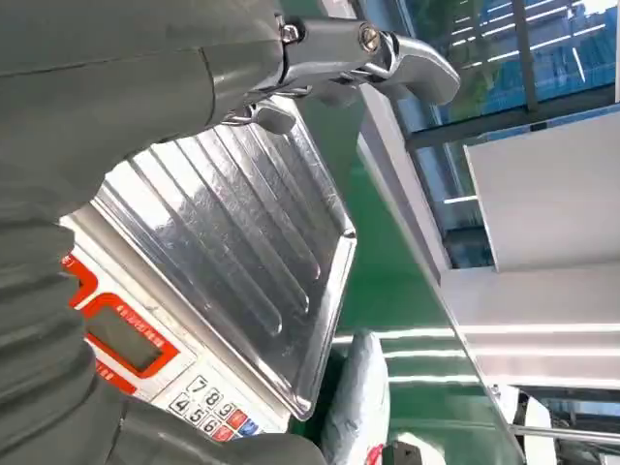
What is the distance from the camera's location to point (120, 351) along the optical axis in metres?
0.225

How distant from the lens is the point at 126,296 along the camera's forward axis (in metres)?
0.225

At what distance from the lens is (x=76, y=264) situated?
0.203 metres

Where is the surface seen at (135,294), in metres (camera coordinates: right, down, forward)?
(-0.097, 0.035, 0.228)

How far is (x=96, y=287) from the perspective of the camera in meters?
0.211

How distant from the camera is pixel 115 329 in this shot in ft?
0.725

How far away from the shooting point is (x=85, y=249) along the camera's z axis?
206 millimetres

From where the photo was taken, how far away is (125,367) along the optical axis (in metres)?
0.228

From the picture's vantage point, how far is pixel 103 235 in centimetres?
21.1

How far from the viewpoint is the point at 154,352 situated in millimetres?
241
